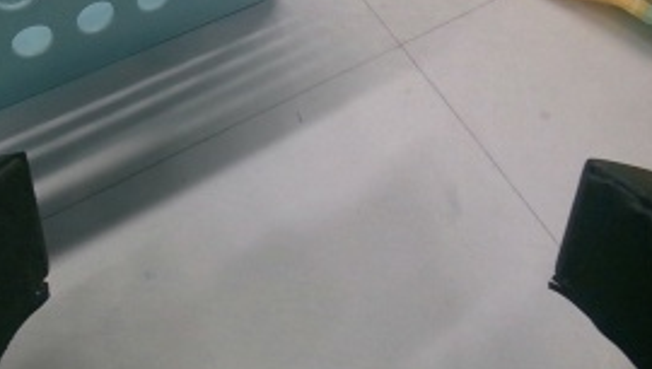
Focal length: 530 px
Operator: Guess how far pixel (389, 350) is from the lens. (in centimetres) Tell me briefly.
Robot: Depth: 12.5 centimeters.
Operator: Looking at this photo, what's the depth of pixel (389, 15) in centimetres? Tell me briefly.
Robot: 16.9 centimeters.
Operator: How far away does pixel (389, 324) sit from the point where this was shot in centimetres? Tell me briefly.
Robot: Close to 12.8 centimeters.
Operator: Estimate the camera's range to pixel (49, 8). (in centimetres) Answer in a sentence.
Robot: I'd say 10.6 centimeters.
Operator: From the camera, how far is pixel (443, 276) in centimetres? Answer in a sentence.
Robot: The camera is 13.7 centimeters from pixel (443, 276).
